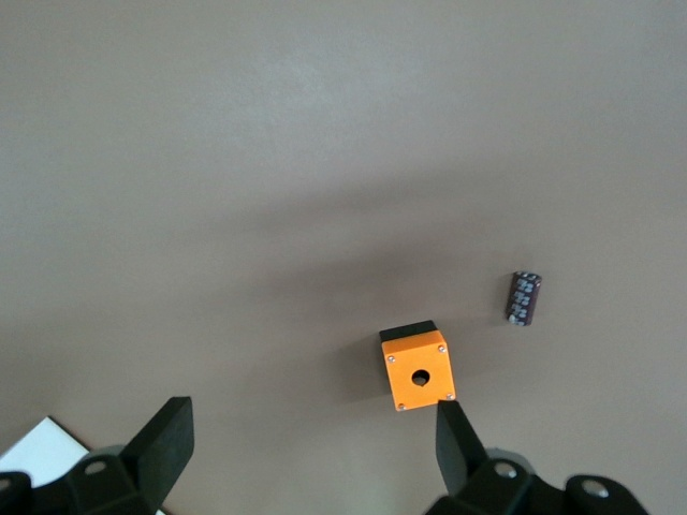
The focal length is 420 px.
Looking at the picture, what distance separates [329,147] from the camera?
18.44 inches

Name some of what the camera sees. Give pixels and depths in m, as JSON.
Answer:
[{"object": "orange cube", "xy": [418, 370], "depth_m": 0.498}, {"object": "table", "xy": [311, 446], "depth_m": 0.581}]

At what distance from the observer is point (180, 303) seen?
20.24 inches

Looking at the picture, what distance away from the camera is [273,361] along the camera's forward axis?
0.54 m

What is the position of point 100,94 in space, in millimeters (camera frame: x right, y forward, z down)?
(-265, 444, -177)

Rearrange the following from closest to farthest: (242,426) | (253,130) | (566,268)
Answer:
(253,130), (566,268), (242,426)

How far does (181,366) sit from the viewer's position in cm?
53.8

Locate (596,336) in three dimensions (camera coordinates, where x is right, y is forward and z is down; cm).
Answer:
(33.2, 54.8, 10.3)

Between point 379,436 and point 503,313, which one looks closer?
point 503,313

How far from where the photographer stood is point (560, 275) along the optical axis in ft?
1.71

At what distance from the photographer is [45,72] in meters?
0.44

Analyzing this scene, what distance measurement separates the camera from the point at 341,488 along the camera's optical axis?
0.60 meters

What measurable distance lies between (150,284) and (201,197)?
128 mm

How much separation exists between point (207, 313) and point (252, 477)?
26.0 cm

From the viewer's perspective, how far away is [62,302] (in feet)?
1.67

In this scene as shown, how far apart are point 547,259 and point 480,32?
27.5 centimetres

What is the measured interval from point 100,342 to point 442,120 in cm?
50.0

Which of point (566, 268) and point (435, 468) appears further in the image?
point (435, 468)
